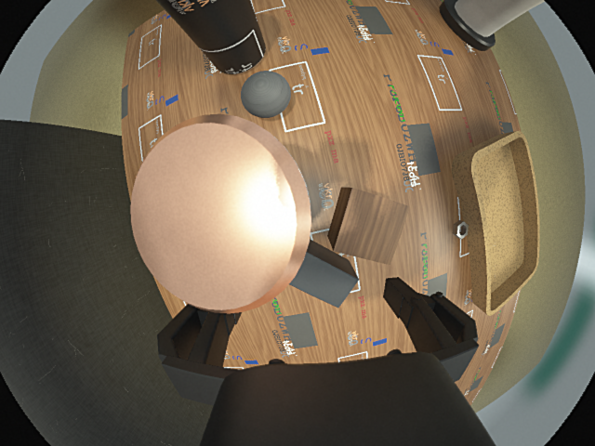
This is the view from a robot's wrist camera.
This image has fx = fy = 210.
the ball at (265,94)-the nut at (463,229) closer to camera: The ball.
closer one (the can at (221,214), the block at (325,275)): The can.
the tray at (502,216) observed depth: 0.162 metres.
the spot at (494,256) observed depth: 0.171 metres.
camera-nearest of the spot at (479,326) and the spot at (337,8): The spot at (337,8).
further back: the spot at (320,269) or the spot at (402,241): The spot at (402,241).
